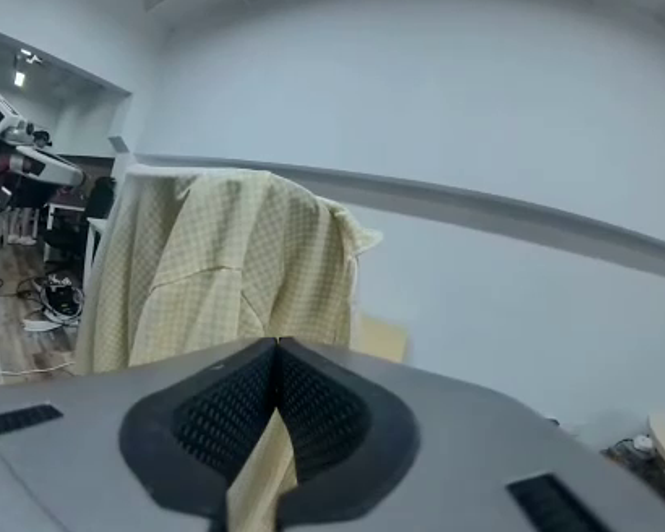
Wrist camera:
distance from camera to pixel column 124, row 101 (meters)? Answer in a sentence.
The distance between the lens and pixel column 124, row 101 is 1.77 m.
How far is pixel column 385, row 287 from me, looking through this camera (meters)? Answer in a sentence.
Measured from the camera, pixel column 385, row 287 is 1.41 m away.
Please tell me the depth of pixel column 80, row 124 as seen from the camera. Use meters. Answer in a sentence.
From where the picture was taken, pixel column 80, row 124 is about 2.62 m away.
